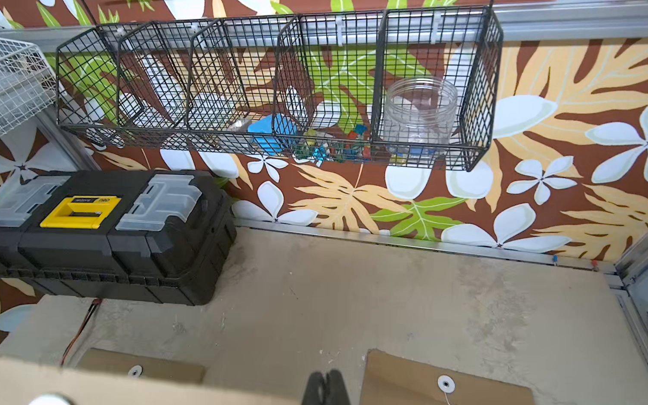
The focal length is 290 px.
Operator: does the camera sit more than 45 cm from pixel 304,194
(A) No
(B) Yes
Robot: (B) Yes
Operator: I want to know how far pixel 3,2 is from the camera.
(A) 50.2 cm
(B) 91.2 cm
Robot: (A) 50.2 cm
Operator: Which has the lower depth value, pixel 345,59 or pixel 206,323?
(A) pixel 206,323
(B) pixel 345,59
Robot: (B) pixel 345,59
Operator: How far would I have to move to get from pixel 3,2 to pixel 206,323 in a straight line?
(A) 61.2 cm
(B) 39.9 cm
Robot: (A) 61.2 cm
Operator: Please compare pixel 169,277 and pixel 214,207 and say which is nearer to the camera.
(A) pixel 214,207
(B) pixel 169,277
Robot: (B) pixel 169,277
Operator: what is distance between pixel 169,277 and pixel 345,59
(A) 22.0 cm
(B) 11.4 cm
(C) 42.6 cm
(D) 82.6 cm
Robot: (C) 42.6 cm
Operator: how far away is pixel 324,306 from the camera in this shot
(A) 114.7 cm
(B) 53.2 cm
Robot: (B) 53.2 cm
